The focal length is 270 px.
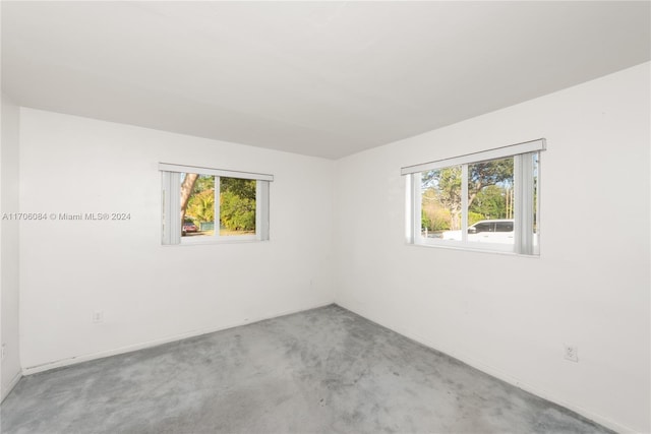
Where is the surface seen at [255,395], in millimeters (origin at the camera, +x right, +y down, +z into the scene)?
(-546, 1404, 2084)

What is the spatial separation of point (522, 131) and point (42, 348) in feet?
15.1

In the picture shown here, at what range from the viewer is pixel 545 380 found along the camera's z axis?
81.2 inches

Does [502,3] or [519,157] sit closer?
[502,3]

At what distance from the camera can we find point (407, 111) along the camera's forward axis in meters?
2.40

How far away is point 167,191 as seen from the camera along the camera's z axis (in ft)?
9.78

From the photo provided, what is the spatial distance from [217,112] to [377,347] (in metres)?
2.87

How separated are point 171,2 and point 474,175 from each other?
2709mm

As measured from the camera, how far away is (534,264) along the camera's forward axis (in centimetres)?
214

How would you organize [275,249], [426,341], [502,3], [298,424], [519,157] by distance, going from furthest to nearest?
[275,249], [426,341], [519,157], [298,424], [502,3]

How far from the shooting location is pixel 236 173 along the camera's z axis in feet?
11.3

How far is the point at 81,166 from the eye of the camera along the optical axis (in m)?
2.56

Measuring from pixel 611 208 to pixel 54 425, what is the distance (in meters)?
4.00

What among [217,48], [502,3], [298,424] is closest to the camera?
[502,3]

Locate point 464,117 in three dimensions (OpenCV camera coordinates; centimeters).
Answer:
(133, -95, 254)

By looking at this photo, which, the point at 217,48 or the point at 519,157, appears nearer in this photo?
the point at 217,48

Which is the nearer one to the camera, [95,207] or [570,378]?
[570,378]

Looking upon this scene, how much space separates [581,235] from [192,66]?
114 inches

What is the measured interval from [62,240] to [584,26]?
412 cm

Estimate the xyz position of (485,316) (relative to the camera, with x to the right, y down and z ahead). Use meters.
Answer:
(1.47, 0.92, 2.44)

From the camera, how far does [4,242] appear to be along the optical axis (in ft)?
6.84

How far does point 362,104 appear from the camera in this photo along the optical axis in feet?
7.38

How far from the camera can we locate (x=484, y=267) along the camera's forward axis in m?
2.46
